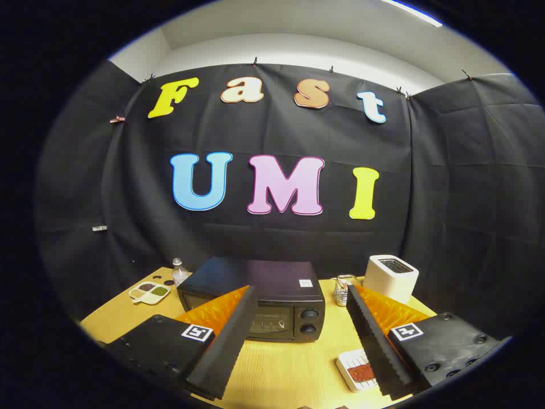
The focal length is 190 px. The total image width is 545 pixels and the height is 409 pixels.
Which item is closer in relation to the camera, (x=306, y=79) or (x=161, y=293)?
(x=161, y=293)

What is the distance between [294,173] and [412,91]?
1234 mm

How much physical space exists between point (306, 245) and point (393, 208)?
0.567m

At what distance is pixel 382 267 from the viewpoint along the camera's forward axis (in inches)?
19.96

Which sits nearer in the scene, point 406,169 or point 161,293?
point 161,293

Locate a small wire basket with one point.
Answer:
(343, 289)

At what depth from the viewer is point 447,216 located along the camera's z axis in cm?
69.4

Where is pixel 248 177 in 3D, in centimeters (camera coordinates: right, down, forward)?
(-11.3, -14.5, 86.8)

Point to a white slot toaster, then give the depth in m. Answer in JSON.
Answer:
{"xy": [392, 276], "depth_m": 0.443}

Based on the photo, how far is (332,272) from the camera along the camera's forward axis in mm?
882

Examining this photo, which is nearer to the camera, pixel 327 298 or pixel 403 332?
pixel 403 332

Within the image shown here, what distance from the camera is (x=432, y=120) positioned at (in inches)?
29.01

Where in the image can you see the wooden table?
(285, 369)

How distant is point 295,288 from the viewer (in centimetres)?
36.0

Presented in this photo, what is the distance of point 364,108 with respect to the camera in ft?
2.895

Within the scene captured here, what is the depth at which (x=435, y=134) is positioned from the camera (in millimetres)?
743

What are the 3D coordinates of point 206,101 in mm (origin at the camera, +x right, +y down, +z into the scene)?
(-394, -652, 839)

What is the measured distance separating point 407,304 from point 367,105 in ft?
3.915

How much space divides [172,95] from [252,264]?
1172mm

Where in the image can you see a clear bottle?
[179, 272]

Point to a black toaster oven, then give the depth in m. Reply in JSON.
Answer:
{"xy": [268, 298], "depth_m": 0.320}

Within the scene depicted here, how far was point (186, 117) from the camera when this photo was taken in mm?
836
